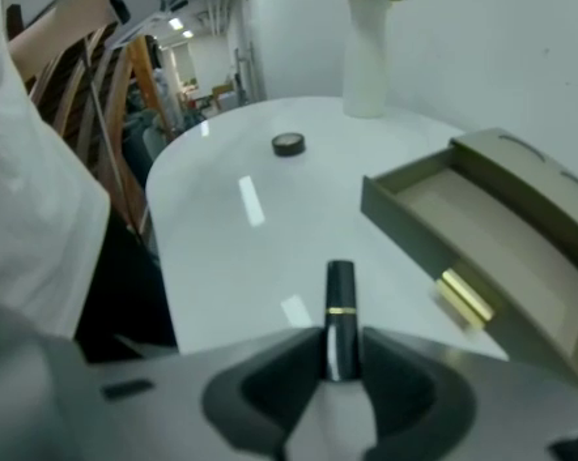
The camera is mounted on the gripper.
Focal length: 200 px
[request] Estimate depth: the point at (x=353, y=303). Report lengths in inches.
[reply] 4.6 in
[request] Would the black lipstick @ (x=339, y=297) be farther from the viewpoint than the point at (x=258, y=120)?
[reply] Nope
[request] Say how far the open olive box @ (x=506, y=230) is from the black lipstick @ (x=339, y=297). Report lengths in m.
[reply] 0.186 m
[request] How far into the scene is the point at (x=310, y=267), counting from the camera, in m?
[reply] 0.151 m
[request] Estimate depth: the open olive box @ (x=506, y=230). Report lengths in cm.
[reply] 12.0 cm
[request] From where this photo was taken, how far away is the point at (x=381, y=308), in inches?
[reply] 4.6 in
